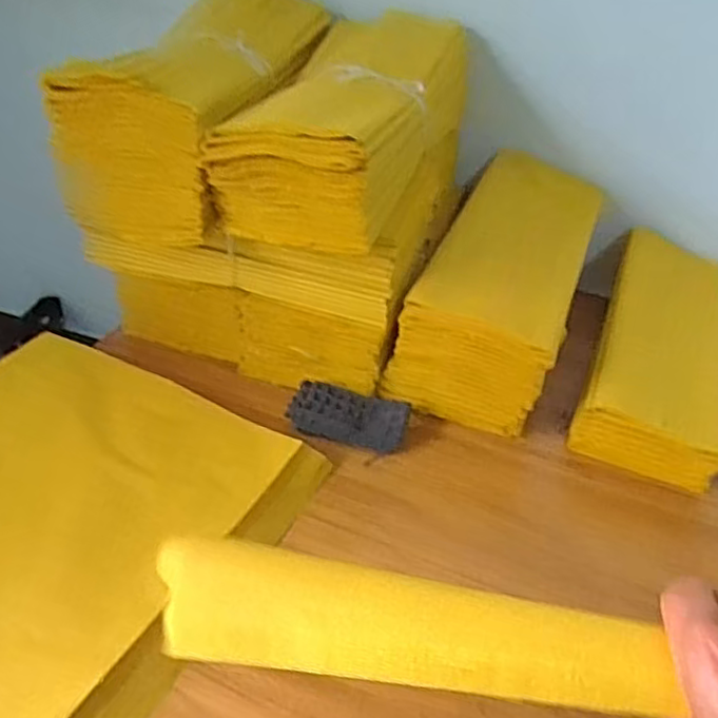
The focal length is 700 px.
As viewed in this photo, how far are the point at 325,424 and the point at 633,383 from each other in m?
0.277

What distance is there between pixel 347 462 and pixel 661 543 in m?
0.268

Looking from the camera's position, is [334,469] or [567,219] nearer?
[334,469]

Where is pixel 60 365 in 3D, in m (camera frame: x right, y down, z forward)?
(-0.278, 0.006, 0.652)

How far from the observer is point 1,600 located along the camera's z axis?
1.598 ft

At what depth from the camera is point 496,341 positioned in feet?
1.899

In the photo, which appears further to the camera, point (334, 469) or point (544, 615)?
point (334, 469)

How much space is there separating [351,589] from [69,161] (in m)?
0.447

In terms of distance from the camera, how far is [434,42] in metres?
0.687

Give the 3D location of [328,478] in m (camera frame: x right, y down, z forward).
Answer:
(-0.027, 0.104, 0.606)

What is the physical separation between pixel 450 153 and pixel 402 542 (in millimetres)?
437

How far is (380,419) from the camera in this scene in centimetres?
64.4

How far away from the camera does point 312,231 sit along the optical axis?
1.894 feet

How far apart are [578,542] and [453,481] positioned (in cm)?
11.5

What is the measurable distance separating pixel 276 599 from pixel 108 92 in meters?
0.416

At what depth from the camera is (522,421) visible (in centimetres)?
63.3

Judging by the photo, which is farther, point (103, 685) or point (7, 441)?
point (7, 441)

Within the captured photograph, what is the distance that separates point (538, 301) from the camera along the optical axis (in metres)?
0.620

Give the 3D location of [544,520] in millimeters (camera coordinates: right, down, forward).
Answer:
(157, 137, 590)

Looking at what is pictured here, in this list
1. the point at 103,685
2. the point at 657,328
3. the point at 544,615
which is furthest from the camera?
the point at 657,328

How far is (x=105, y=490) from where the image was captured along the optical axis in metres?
0.554

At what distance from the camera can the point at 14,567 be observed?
50.5 centimetres

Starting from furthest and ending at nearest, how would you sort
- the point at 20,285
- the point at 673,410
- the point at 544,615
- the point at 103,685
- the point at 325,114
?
the point at 20,285 > the point at 673,410 > the point at 325,114 > the point at 103,685 > the point at 544,615
